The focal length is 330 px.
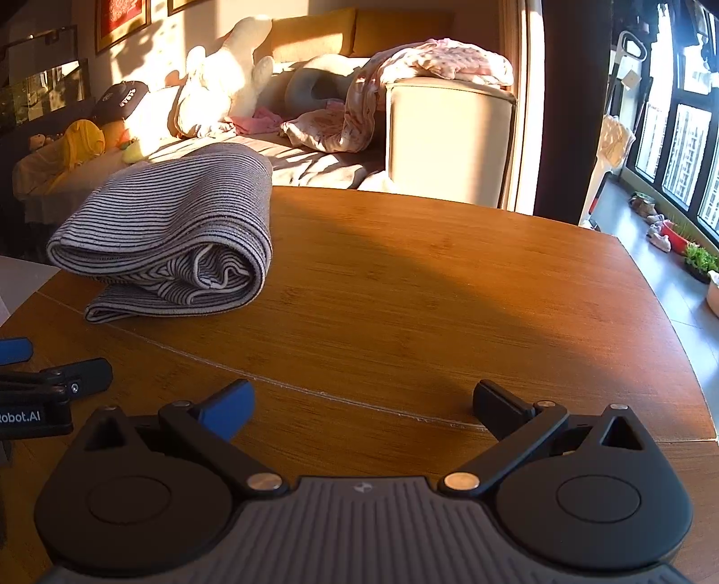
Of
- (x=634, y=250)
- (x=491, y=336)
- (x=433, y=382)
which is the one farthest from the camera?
(x=634, y=250)

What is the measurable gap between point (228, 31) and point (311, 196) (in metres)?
1.63

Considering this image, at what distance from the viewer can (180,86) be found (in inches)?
49.31

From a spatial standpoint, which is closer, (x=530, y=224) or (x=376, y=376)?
(x=376, y=376)

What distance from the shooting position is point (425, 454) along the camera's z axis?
13.3cm

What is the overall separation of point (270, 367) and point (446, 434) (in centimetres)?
9.5

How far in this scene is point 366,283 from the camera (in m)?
0.23

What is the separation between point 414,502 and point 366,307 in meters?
0.16

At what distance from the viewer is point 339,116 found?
0.85 m

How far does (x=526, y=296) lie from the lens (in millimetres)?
218

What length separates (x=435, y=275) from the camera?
0.777ft

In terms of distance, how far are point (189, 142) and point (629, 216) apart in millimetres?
2795

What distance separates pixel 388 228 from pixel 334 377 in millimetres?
166

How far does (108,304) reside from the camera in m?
0.19

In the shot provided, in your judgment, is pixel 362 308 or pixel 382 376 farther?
pixel 362 308

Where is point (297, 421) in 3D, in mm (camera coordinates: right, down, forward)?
(-30, 53, 147)

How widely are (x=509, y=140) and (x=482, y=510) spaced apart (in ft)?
2.06

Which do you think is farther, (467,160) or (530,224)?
(467,160)

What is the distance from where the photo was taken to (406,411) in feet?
0.50

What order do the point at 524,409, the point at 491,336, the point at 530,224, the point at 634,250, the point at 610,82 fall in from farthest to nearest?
the point at 634,250
the point at 610,82
the point at 530,224
the point at 491,336
the point at 524,409

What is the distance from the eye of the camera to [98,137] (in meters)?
1.21

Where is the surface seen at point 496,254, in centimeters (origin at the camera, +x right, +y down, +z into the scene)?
(11.1, -4.4, 26.2)

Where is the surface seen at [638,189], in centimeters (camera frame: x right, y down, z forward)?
(272.4, -115.9, 233.8)
